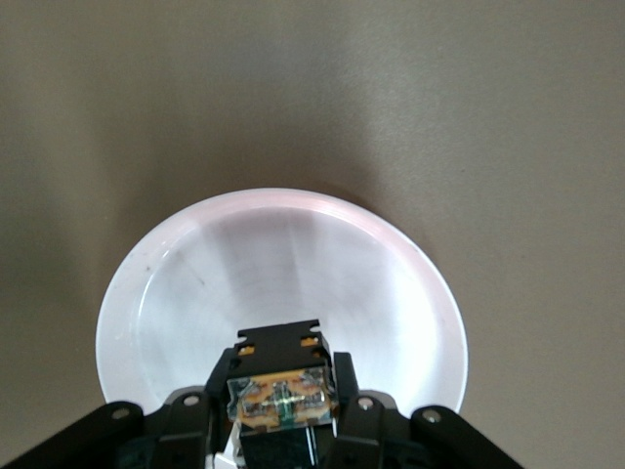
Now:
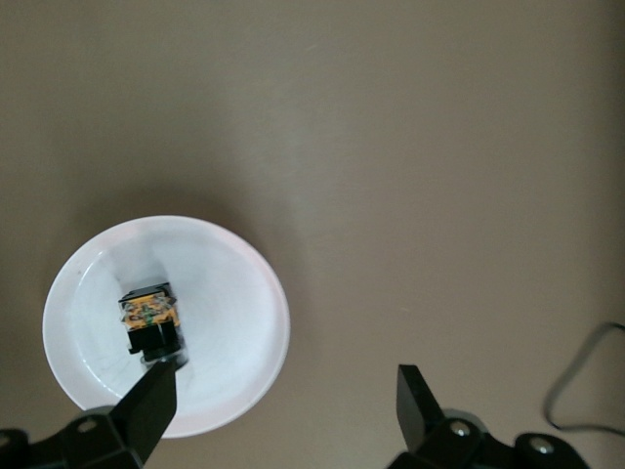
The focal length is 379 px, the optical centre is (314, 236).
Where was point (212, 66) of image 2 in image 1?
out of view
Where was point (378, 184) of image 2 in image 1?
out of view
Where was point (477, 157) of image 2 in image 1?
out of view
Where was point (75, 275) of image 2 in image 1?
[142, 272]
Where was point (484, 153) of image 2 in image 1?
out of view
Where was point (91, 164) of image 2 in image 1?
[168, 98]
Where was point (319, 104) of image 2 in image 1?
out of view
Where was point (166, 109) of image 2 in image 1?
out of view
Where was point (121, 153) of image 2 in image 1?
[215, 80]
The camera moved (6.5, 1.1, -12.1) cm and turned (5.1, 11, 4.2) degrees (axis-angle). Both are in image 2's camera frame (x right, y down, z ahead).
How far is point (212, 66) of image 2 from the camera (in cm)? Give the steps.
Match in image 1: out of view, so can't triangulate
Depth ≈ 28.6 cm
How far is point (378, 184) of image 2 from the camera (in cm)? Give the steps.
Match in image 1: out of view, so can't triangulate
Depth ≈ 32.3 cm
